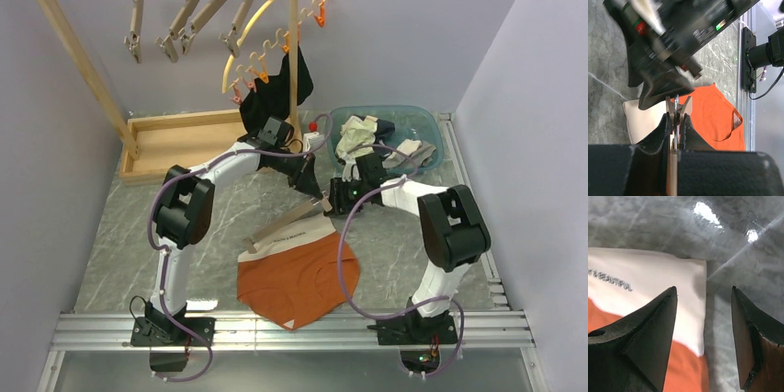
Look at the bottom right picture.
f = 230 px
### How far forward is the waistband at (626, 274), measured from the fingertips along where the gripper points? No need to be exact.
About 0.04 m along the axis.

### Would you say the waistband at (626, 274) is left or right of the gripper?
For the waistband at (626, 274), it's left.

